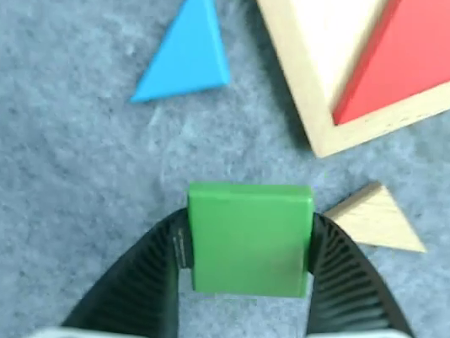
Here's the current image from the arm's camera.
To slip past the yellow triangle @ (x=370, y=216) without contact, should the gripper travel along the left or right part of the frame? left
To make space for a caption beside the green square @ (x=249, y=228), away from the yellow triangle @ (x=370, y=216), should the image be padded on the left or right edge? left
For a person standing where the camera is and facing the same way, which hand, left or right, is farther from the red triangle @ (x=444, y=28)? left
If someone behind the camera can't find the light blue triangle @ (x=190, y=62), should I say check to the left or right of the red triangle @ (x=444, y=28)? left
